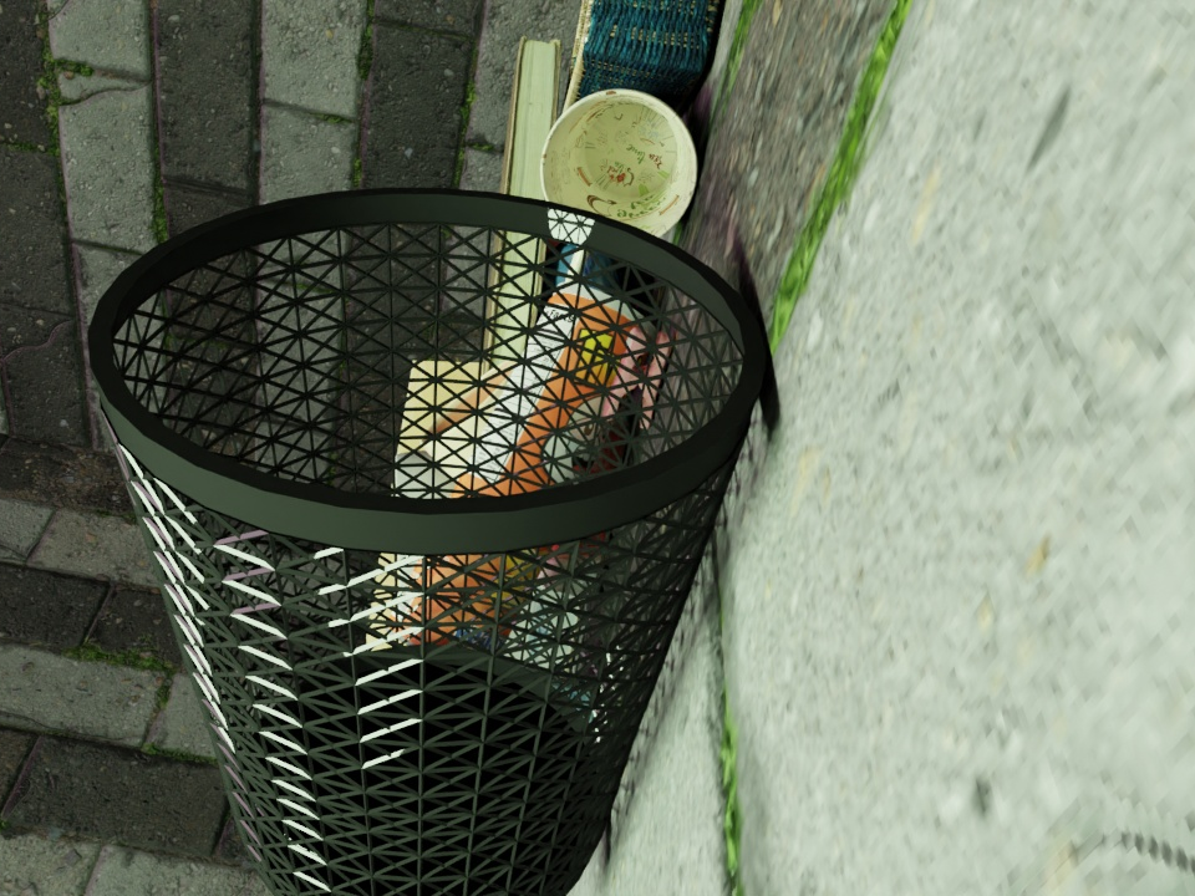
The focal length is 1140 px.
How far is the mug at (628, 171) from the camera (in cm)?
63.9
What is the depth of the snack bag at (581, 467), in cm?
69.0
